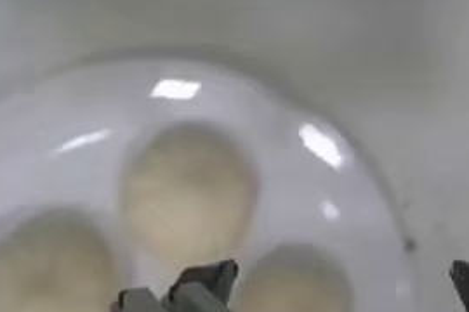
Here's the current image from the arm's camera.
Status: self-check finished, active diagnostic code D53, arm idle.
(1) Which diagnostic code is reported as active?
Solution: The active diagnostic code is D53.
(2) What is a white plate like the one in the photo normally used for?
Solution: Holding or serving food
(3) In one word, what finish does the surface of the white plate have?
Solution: Glossy
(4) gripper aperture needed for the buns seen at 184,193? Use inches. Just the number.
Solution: 3.1
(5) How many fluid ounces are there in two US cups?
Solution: There are 16 US fluid ounces in two US cups.
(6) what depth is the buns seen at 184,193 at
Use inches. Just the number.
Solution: 13.5
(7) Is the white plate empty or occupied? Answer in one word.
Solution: Occupied
